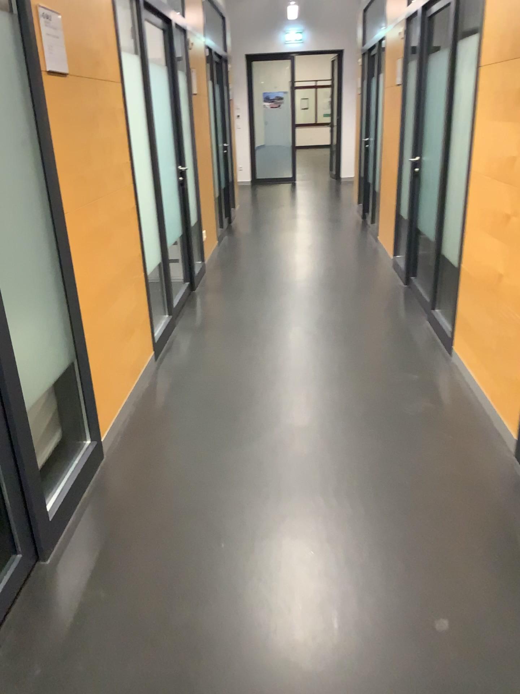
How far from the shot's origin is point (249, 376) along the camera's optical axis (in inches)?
130

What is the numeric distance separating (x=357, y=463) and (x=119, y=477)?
39.9 inches

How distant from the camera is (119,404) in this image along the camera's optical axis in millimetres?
2822

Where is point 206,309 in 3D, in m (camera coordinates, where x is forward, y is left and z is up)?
(4.50, 0.41, 0.24)

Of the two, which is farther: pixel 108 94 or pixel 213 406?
pixel 213 406

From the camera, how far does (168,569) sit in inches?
75.8

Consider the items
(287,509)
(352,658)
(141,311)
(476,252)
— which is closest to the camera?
(352,658)

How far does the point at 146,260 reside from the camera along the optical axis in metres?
3.56

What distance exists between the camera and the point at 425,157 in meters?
4.00

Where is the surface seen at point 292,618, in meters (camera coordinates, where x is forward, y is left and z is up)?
(1.72, -0.10, -0.83)

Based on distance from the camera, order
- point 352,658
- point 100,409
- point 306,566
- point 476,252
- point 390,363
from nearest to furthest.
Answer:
point 352,658 → point 306,566 → point 100,409 → point 476,252 → point 390,363

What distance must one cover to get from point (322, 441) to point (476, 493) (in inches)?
27.2

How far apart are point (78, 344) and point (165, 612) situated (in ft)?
3.59

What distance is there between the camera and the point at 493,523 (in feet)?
6.84

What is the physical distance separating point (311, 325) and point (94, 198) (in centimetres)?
189

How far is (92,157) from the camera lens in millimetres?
2598

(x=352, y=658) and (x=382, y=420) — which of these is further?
(x=382, y=420)

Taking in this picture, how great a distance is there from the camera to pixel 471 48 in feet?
10.3

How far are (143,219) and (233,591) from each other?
7.93ft

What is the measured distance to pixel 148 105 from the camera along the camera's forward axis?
12.0ft

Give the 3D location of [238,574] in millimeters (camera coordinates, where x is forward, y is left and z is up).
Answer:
(1886, 67, -769)

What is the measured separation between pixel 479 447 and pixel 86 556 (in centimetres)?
168

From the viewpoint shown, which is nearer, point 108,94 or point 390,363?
point 108,94
